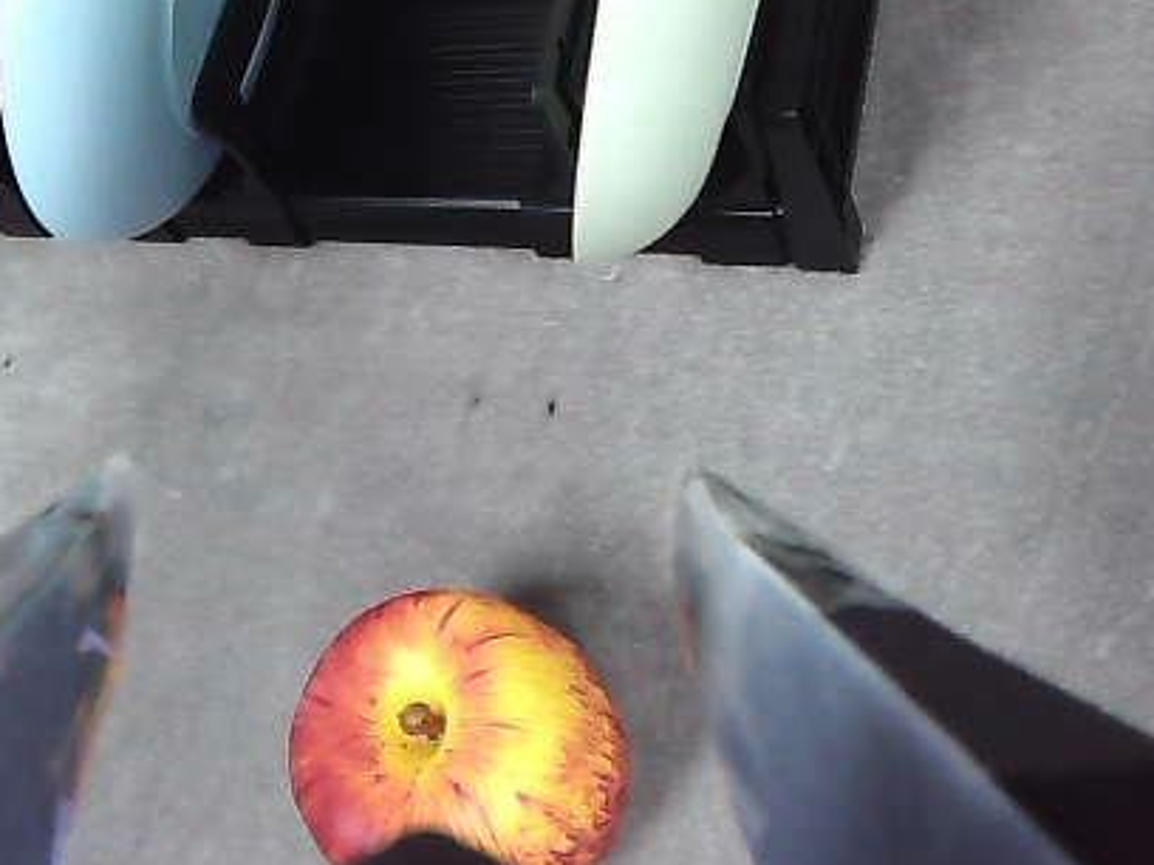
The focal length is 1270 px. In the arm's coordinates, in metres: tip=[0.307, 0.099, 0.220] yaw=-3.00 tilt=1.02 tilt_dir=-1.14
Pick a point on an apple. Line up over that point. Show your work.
Apple: at (456, 730)
Going straight down, the gripper lands at: (770, 840)
Gap right in the image ≈ -0.051 m
Gap up in the image ≈ 0.014 m
Image right, in the arm's axes = (cos(yaw), sin(yaw)) = (cos(-3.00), sin(-3.00)) = (-0.990, -0.141)
Image up, in the arm's axes = (-sin(yaw), cos(yaw)) = (0.141, -0.990)
Move = gap right × image right + gap up × image up = -0.051 × (-0.990, -0.141) + 0.014 × (0.141, -0.990) = (0.052, -0.007) m
New position = tip + move = (0.307, 0.099) + (0.052, -0.007) = (0.359, 0.092) m
Length of the move = √(0.052² + (-0.007)²) = 0.052 m
Lined up before the move (within 0.02 m)? 0.052 ≥ 0.02, so no
